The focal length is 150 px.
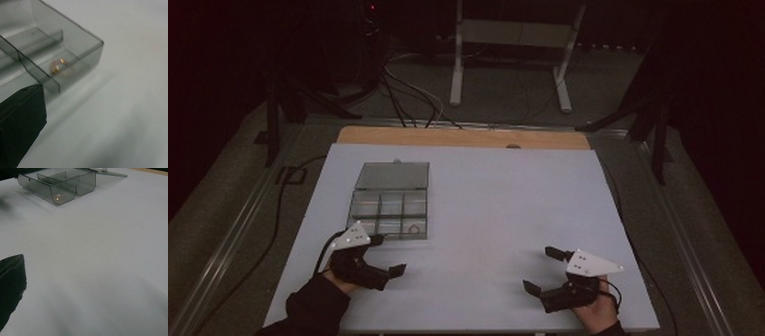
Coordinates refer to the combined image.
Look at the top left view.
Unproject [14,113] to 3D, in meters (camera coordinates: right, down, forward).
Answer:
(-0.028, 0.012, 0.065)

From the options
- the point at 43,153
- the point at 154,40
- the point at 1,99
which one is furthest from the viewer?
the point at 154,40

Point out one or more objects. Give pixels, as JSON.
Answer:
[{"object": "small ring", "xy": [57, 66]}]

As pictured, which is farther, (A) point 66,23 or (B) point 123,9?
(B) point 123,9

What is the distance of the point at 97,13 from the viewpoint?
0.936 ft

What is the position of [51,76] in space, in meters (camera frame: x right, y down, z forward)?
(-0.025, -0.006, 0.124)

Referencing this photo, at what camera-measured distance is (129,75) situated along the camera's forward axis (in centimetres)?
19.7

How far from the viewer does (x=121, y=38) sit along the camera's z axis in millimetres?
247

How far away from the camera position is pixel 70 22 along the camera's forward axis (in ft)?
0.57

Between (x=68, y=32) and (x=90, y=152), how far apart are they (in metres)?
0.14

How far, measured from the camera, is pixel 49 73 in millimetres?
184

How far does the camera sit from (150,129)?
154 mm

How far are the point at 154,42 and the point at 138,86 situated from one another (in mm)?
113

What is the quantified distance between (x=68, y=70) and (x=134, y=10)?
0.26 metres

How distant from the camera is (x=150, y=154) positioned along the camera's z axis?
138 millimetres

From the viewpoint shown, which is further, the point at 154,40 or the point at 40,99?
the point at 154,40

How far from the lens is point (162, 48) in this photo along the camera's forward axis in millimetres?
244

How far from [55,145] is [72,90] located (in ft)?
0.20
